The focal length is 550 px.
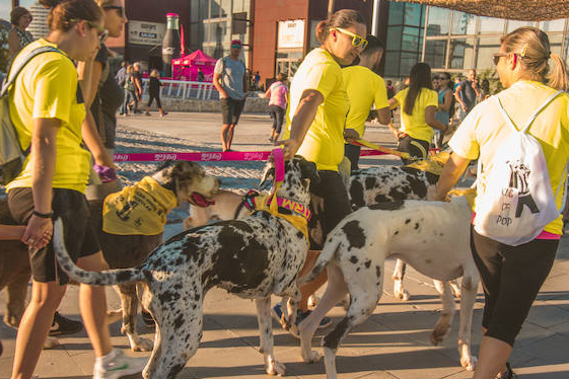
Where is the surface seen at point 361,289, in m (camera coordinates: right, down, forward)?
(0.49, 0.63, 3.45)

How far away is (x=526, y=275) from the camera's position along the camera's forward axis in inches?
110

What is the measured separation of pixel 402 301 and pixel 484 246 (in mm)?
2087

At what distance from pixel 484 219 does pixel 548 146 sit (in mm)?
476

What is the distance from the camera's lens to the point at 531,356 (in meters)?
3.82

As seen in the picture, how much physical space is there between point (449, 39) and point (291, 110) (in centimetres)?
2872

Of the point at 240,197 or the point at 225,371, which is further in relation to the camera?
the point at 240,197

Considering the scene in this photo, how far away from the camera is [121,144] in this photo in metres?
12.1

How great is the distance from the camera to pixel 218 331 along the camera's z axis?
162 inches

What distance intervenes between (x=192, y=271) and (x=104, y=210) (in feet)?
3.83

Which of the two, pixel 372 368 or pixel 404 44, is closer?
pixel 372 368

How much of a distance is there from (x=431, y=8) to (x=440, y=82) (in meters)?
20.8

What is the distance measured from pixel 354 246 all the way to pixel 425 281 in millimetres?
2311

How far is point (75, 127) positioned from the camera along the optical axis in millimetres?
2893

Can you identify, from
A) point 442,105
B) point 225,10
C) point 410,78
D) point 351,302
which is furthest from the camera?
point 225,10

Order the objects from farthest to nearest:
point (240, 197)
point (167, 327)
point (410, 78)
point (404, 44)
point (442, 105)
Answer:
point (404, 44), point (442, 105), point (410, 78), point (240, 197), point (167, 327)

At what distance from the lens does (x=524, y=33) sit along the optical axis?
3008 mm

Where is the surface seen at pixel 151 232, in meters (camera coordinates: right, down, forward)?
(-0.89, 0.29, 3.71)

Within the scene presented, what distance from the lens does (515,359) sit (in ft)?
12.4

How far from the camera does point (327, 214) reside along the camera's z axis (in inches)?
157

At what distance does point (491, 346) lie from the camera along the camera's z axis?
9.31 ft

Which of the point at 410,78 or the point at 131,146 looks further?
the point at 131,146

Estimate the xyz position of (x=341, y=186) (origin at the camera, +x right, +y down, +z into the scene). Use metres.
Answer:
(0.42, -0.02, 4.05)
